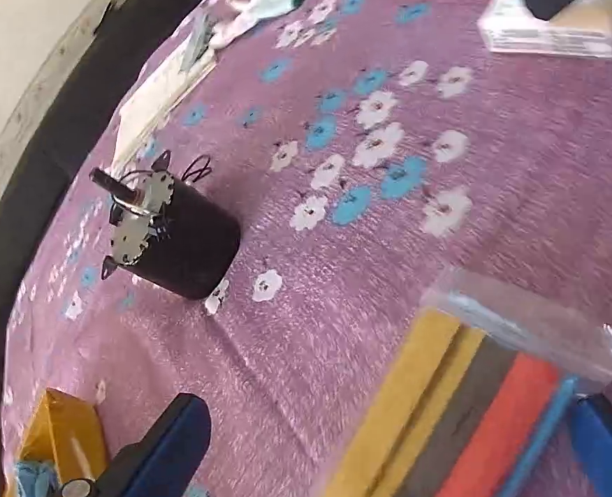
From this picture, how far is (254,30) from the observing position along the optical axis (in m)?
0.400

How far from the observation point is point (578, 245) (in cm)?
11.7

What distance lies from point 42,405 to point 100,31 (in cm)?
153.6

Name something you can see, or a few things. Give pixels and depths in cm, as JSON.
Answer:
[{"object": "black cup", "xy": [184, 250], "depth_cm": 21.9}]

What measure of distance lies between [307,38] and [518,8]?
0.195 metres

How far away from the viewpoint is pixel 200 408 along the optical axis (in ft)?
0.360

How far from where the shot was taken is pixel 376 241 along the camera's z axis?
0.174 metres

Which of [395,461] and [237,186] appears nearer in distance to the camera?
[395,461]

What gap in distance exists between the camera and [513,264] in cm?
13.0

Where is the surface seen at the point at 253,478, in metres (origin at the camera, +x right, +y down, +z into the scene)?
(-0.026, 0.095, 0.161)

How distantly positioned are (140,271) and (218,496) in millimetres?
119

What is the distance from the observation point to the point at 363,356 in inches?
6.03

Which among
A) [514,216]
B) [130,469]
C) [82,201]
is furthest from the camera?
[82,201]

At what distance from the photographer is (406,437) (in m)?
0.106

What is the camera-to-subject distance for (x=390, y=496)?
0.331 ft

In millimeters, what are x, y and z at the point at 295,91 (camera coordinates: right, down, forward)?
(-10, -106, 280)

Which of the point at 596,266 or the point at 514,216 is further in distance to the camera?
the point at 514,216

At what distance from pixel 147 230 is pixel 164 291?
0.076 meters
